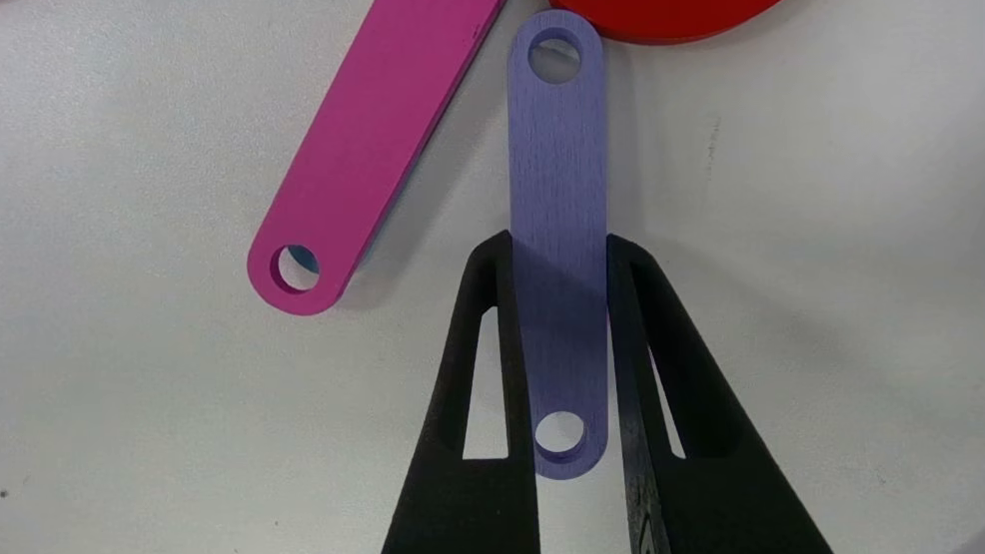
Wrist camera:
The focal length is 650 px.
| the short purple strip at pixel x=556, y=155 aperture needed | 0.6 inches |
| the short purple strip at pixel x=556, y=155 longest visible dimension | 3.5 inches |
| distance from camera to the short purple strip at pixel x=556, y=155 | 4.5 inches |
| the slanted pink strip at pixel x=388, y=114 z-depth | 4.8 inches |
